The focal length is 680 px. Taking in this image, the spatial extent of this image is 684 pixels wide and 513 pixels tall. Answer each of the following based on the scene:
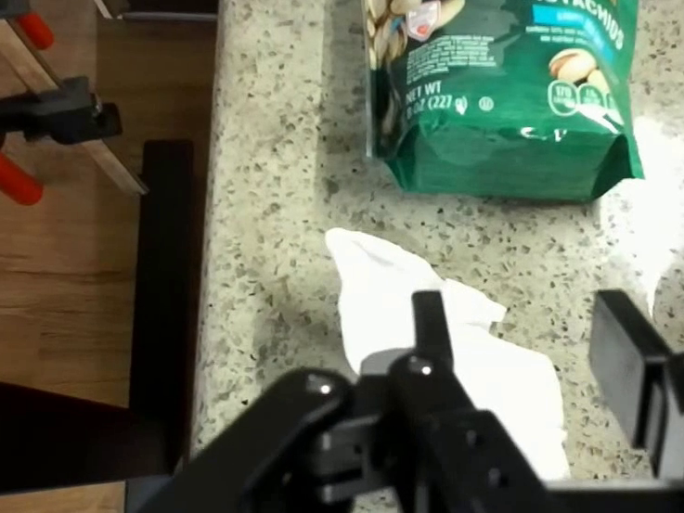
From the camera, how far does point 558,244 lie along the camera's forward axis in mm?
287

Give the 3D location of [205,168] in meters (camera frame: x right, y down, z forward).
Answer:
(-0.223, -0.145, 1.152)

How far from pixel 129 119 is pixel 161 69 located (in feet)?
0.35

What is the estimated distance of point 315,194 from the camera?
295 millimetres

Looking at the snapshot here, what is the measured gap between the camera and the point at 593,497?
89 mm

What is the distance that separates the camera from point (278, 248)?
0.944 ft

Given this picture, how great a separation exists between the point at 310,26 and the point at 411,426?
255 mm

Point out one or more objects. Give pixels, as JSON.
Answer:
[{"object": "napkin", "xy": [494, 374]}]

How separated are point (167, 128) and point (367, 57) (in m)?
0.93

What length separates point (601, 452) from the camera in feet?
0.85

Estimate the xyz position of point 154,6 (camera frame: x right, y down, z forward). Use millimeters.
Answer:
(-315, -424, 1199)

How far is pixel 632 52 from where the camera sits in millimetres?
296

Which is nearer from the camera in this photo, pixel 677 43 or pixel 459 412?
pixel 459 412

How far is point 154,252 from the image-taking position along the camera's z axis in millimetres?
1080

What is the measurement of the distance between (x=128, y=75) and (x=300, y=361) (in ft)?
3.40

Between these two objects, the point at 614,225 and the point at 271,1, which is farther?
the point at 271,1

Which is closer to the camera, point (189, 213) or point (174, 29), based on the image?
point (189, 213)

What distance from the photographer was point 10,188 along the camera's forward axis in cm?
48.1
